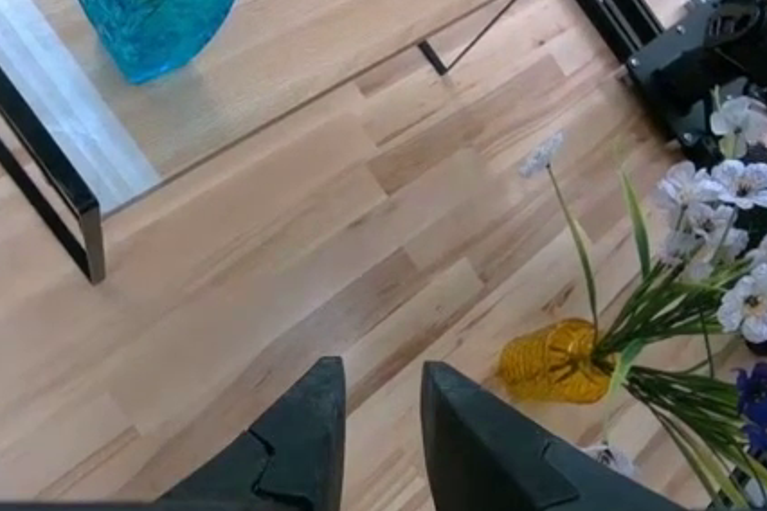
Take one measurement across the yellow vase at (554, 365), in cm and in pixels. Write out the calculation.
Real span ≈ 6.7 cm
Edges: (554, 324), (554, 400)
Span in the image = 400 - 324 = 76 px
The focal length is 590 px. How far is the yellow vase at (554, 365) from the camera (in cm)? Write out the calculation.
Distance = focal length · real span / span in the image = 590 · 6.7 / 76 = 52.0 cm
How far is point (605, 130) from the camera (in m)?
0.66
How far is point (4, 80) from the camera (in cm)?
28.4
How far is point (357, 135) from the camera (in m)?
0.55
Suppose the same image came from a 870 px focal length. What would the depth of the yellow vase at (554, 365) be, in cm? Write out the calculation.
Distance = focal length · real span / span in the image = 870 · 6.7 / 76 = 76.7 cm
